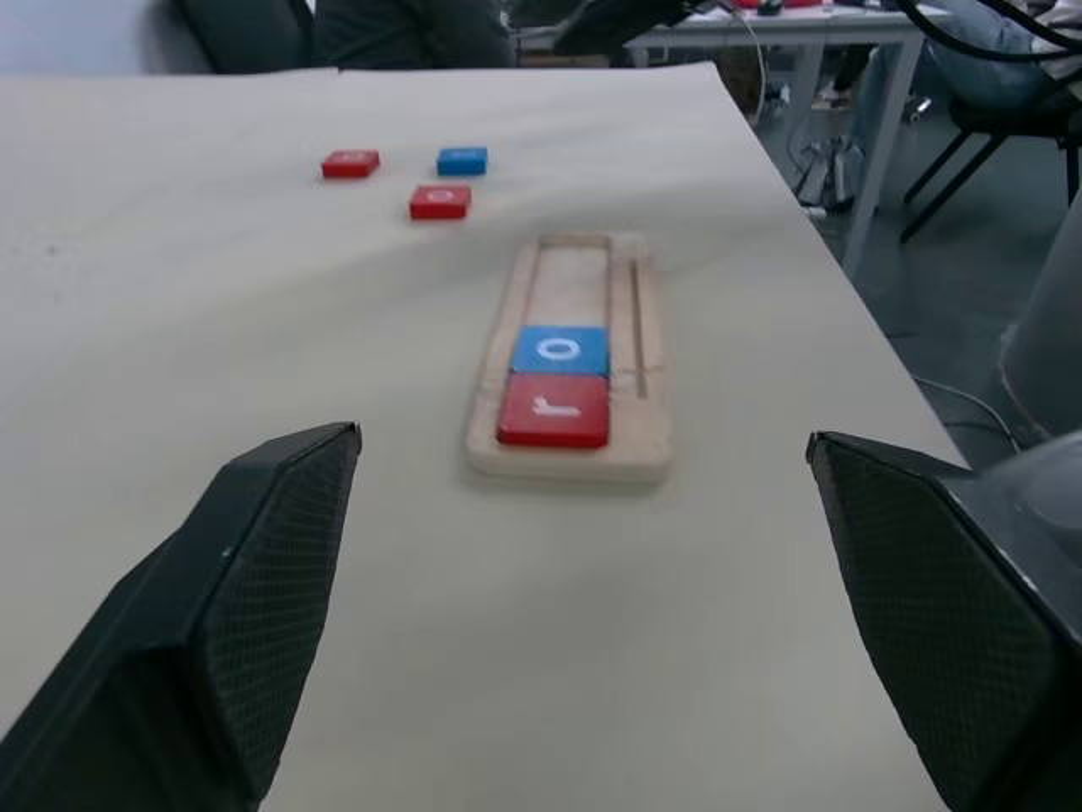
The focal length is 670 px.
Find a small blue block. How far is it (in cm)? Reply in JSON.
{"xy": [460, 161], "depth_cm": 38.9}
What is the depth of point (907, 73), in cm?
116.0
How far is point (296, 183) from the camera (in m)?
0.399
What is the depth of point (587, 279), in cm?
27.1
